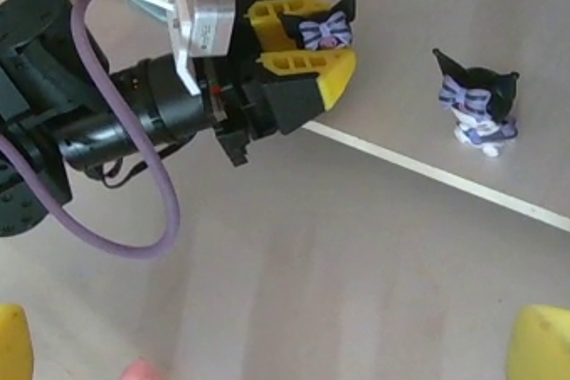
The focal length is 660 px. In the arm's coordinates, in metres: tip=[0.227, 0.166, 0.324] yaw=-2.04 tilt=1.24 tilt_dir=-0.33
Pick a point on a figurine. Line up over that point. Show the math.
Figurine: pixel (478, 95)
Going straight down, the gripper lands: below the image
Offset right in the image: about 0.042 m
Offset up in the image: about 0.204 m
Image right, in the arm's axes = (cos(yaw), sin(yaw)) = (cos(-2.04), sin(-2.04)) = (-0.452, -0.892)
Image up, in the arm's axes = (-sin(yaw), cos(yaw)) = (0.892, -0.452)
Move = offset right * image right + offset up * image up = 0.042 * (-0.452, -0.892) + 0.204 * (0.892, -0.452) = (0.163, -0.130) m
Target = tip + move = (0.227, 0.166) + (0.163, -0.130) = (0.390, 0.036) m
Distance to move = sqrt(0.163^2 + (-0.130)^2) = 0.208 m
Already lined up (within 0.02 m)? 0.208 >= 0.02, so no
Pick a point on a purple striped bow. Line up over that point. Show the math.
Purple striped bow: pixel (328, 34)
Going straight down, the gripper lands: below the image
Offset right in the image: about -0.036 m
Offset up in the image: about 0.278 m
Image right, in the arm's axes = (cos(yaw), sin(yaw)) = (cos(-2.04), sin(-2.04)) = (-0.452, -0.892)
Image up, in the arm's axes = (-sin(yaw), cos(yaw)) = (0.892, -0.452)
Move = offset right * image right + offset up * image up = -0.036 * (-0.452, -0.892) + 0.278 * (0.892, -0.452) = (0.264, -0.094) m
Target = tip + move = (0.227, 0.166) + (0.264, -0.094) = (0.491, 0.072) m
Distance to move = sqrt(0.264^2 + (-0.094)^2) = 0.280 m
Already lined up (within 0.02 m)? 0.280 >= 0.02, so no
